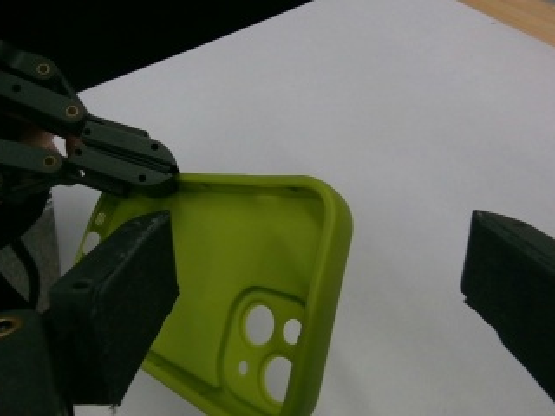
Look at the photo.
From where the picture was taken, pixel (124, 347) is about three inches away.
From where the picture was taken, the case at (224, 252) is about six inches away.
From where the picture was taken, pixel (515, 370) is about eight inches away.
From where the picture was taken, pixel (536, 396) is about eight inches away.
